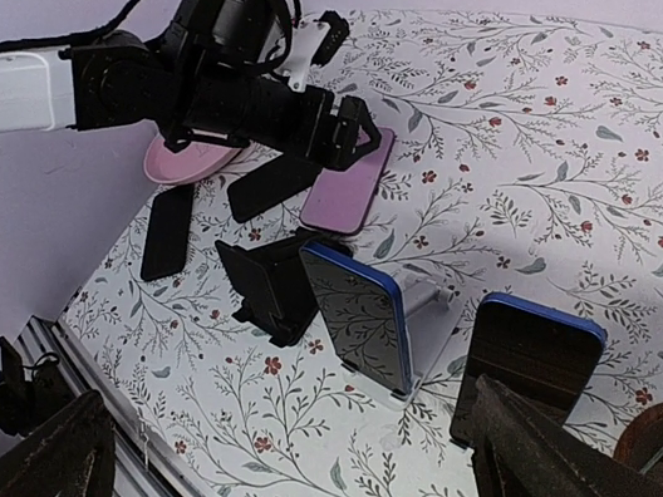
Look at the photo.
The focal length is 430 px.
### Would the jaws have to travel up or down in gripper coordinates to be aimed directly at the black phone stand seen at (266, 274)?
For pointing at the black phone stand seen at (266, 274), the required vertical shift in the end effector's frame is down.

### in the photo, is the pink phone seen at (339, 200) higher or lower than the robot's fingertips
The pink phone seen at (339, 200) is higher in the photo.

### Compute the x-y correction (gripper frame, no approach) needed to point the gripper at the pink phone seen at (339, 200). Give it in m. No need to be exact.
Aligning the claw with the pink phone seen at (339, 200) in the end effector's frame takes 0.06 m right and 0.12 m down.

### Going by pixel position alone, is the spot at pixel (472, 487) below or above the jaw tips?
In the image, the spot at pixel (472, 487) is below the jaw tips.

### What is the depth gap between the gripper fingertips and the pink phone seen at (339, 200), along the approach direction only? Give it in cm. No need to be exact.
36 cm ahead.

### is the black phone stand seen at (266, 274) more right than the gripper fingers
No.

